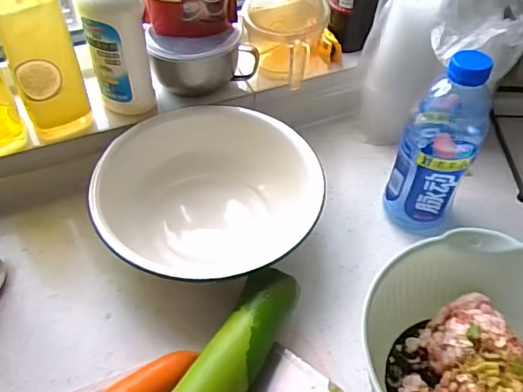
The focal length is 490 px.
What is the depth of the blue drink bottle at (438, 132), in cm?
58.7
